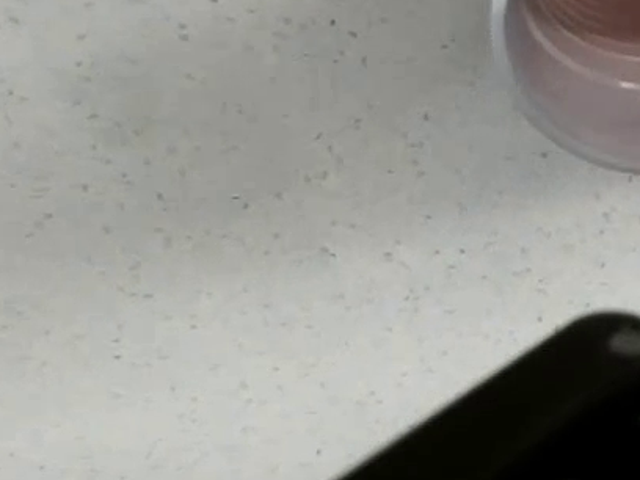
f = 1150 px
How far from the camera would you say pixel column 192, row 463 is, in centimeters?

approximately 58.2 centimeters

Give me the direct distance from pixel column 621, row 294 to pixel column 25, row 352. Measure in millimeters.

approximately 257 millimeters

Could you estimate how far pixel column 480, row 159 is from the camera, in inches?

approximately 17.8 inches

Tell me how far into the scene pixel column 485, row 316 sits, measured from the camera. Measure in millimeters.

approximately 505 millimeters

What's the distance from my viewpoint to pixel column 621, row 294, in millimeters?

approximately 488 millimeters

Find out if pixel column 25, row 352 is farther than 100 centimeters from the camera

no

